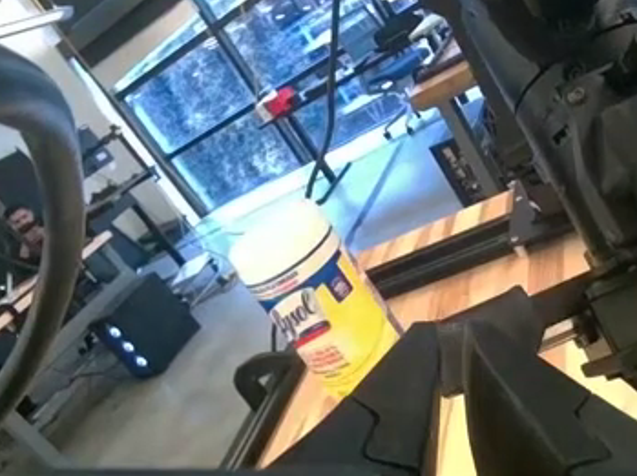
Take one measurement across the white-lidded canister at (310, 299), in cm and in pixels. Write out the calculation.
Actual span ≈ 9.8 cm
Endpoints: (276, 324), (356, 267)
Apparent span = √((356 − 276)² + (324 − 267)²) = 98 px
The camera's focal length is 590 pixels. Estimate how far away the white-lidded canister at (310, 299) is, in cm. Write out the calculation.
Distance = focal length × actual span / apparent span = 590 × 9.8 / 98 = 59.0 cm
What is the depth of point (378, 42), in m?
4.55
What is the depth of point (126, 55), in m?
5.27
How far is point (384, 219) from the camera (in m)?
3.62
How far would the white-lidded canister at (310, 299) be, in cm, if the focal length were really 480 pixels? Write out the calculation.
Distance = focal length × actual span / apparent span = 480 × 9.8 / 98 = 48.0 cm
